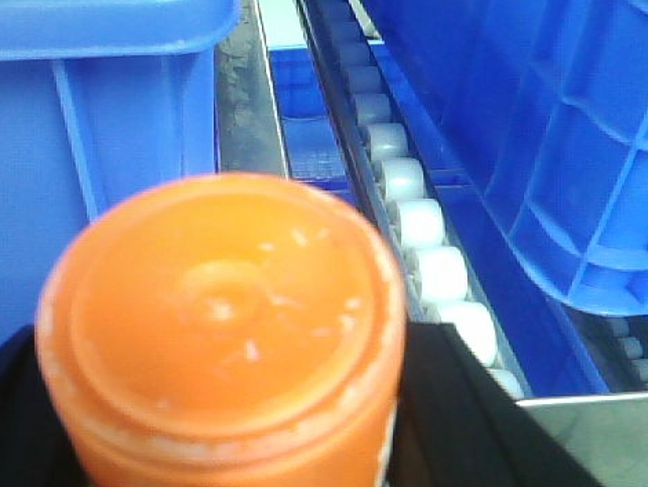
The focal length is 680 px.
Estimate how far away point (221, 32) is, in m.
0.16
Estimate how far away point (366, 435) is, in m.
0.08
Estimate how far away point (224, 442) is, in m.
0.07
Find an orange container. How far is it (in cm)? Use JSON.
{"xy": [221, 324], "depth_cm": 8.0}
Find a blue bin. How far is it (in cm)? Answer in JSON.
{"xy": [13, 31], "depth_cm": 14.5}
